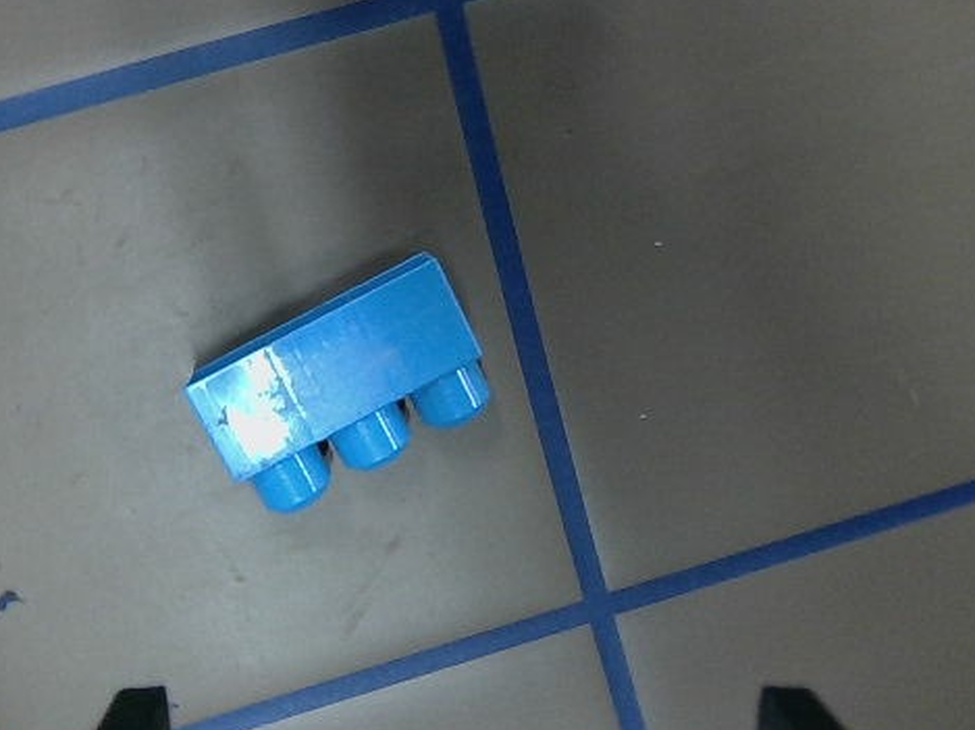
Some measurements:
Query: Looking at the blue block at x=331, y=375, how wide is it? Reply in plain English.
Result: 59 mm wide.
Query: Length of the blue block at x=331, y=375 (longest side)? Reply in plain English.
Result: It comes to about 94 mm.
